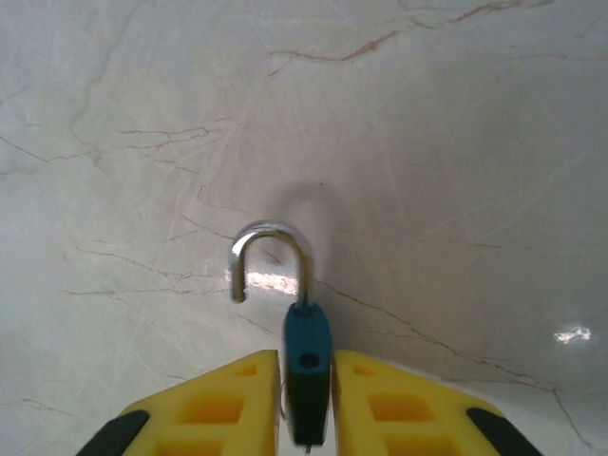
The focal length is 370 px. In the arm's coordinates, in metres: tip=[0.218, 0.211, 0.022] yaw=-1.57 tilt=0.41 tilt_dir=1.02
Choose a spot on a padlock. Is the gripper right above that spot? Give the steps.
Padlock: pixel (306, 365)
Where the gripper would land: (305, 370)
Error right in the picture ≈ 0.002 m
Error up in the picture ≈ 0.007 m
Picture right, in the arm's axes = (cos(yaw), sin(yaw)) = (cos(-1.57), sin(-1.57)) = (0.001, -1.000)
Picture up, in the arm's axes = (-sin(yaw), cos(yaw)) = (1.000, 0.001)
Move = error right * picture right + error up * picture up = 0.002 * (0.001, -1.000) + 0.007 * (1.000, 0.001) = (0.007, -0.002) m
Target = tip + move = (0.218, 0.211) + (0.007, -0.002) = (0.225, 0.209) m
Length of the move = sqrt(0.007^2 + (-0.002)^2) = 0.007 m
Lined up (within 0.02 m)? 0.007 < 0.02, so yes
